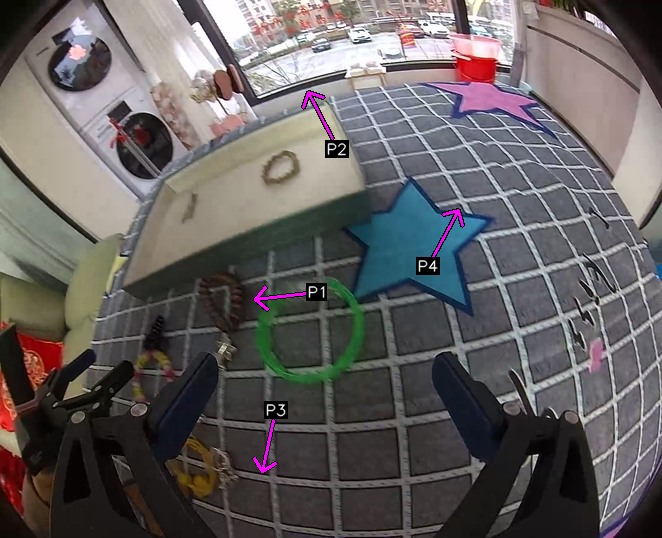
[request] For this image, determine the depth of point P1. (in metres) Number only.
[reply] 0.203
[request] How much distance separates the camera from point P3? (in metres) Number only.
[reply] 0.135
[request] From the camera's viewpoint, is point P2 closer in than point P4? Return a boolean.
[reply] false
